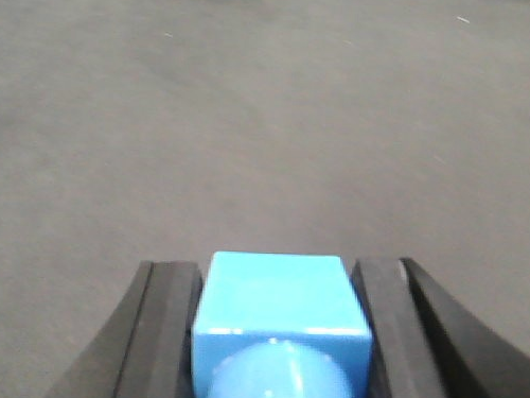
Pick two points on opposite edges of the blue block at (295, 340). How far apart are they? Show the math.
True span ≈ 2.9 cm
Edge pixels: (193, 340), (371, 340)
Span in the image = 371 − 193 = 178 px
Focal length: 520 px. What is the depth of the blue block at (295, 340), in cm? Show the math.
Distance = focal length × true span / span in the image = 520 × 2.9 / 178 = 8.5 cm
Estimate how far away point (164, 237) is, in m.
0.53
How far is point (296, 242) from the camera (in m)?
0.53
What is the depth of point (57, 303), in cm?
48.9
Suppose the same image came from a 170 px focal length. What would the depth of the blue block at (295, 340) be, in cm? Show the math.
Distance = focal length × true span / span in the image = 170 × 2.9 / 178 = 2.8 cm
